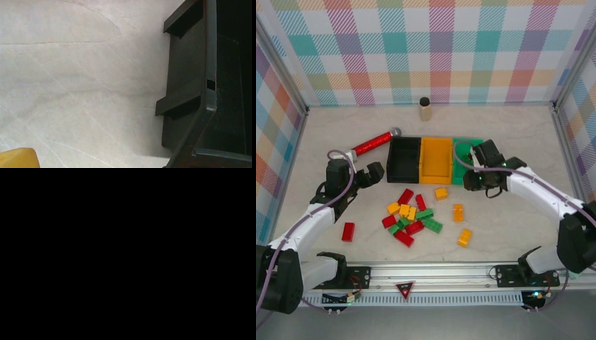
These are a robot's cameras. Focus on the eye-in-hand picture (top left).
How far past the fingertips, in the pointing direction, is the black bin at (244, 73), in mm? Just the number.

198

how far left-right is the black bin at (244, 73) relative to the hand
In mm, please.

96 right

